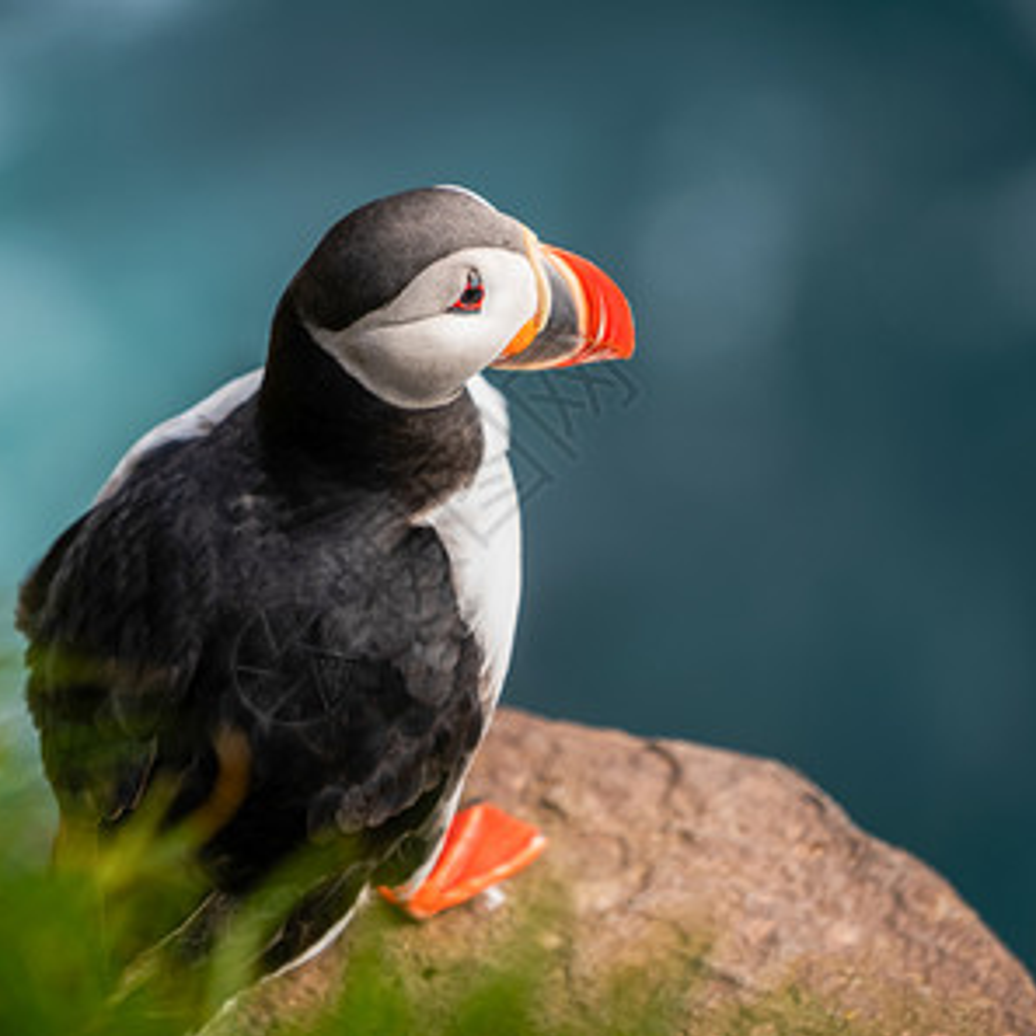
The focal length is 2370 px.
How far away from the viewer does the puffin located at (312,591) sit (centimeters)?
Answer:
Its depth is about 60.6cm.
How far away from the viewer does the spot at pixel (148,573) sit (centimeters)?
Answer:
Its depth is about 61.6cm.
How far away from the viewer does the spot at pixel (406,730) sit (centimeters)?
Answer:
Its depth is about 61.9cm.
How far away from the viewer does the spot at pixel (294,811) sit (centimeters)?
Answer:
Its depth is about 60.9cm.
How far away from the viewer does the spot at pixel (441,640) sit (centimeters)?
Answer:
Its depth is about 61.9cm.
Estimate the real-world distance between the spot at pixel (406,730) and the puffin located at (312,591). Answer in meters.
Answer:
About 0.046m, straight-line.
